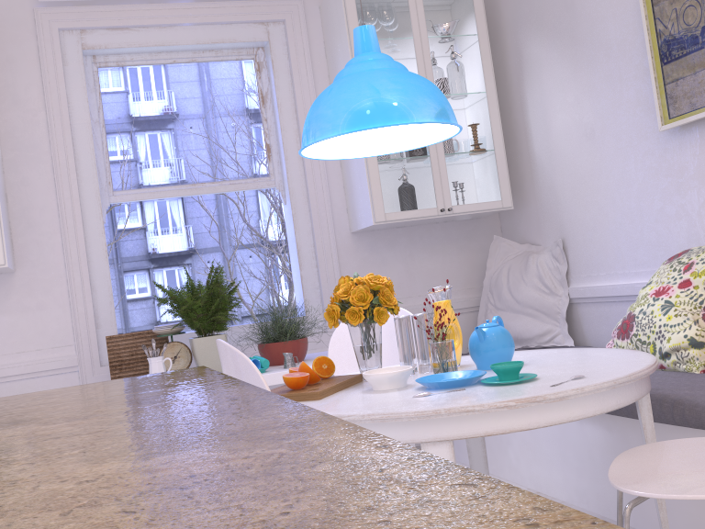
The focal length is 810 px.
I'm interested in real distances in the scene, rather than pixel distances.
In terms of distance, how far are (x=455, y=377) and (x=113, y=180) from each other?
8.87 ft

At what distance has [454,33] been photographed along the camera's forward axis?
4457 millimetres

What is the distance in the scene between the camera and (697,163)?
3344mm

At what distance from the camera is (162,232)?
756cm

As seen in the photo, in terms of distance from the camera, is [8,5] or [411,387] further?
[8,5]

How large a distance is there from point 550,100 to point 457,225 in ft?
3.04

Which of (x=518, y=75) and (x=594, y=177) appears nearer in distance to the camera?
(x=594, y=177)

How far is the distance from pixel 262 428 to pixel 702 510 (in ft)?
7.46

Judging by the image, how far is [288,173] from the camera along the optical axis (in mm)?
4559

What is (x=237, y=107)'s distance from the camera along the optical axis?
4.61 meters

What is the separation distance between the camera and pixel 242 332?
4.42 meters

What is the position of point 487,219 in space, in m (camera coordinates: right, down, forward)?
(0.80, -0.26, 4.88)

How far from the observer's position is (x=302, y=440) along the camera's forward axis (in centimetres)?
50

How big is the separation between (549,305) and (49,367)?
2.59 meters

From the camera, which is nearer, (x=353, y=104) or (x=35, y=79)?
(x=353, y=104)

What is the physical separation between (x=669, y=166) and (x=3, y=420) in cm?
320

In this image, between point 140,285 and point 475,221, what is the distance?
12.4 ft

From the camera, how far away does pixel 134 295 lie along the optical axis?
24.4 feet

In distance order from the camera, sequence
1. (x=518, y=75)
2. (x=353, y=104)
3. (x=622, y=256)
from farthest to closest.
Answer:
1. (x=518, y=75)
2. (x=622, y=256)
3. (x=353, y=104)

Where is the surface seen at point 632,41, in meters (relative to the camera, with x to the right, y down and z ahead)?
(1.22, -0.97, 3.62)

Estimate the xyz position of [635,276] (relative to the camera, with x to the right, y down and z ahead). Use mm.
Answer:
(1292, 57, 3783)

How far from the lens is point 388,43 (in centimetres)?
433

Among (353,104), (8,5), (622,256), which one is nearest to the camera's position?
(353,104)
